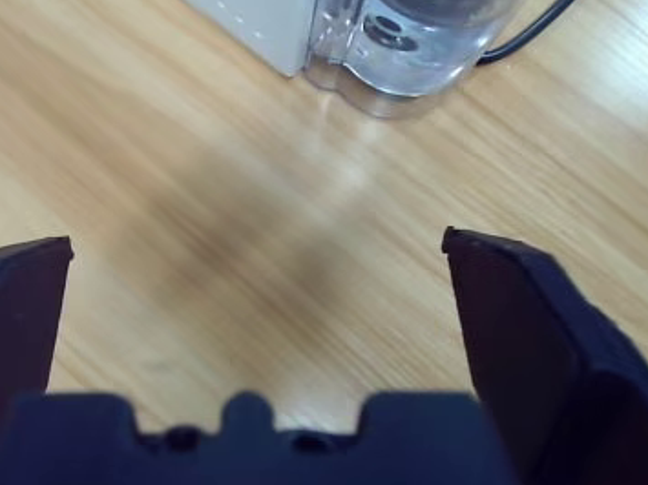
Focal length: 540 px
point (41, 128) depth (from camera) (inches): 10
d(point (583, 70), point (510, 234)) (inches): 4
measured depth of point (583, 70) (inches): 12
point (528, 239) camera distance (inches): 11
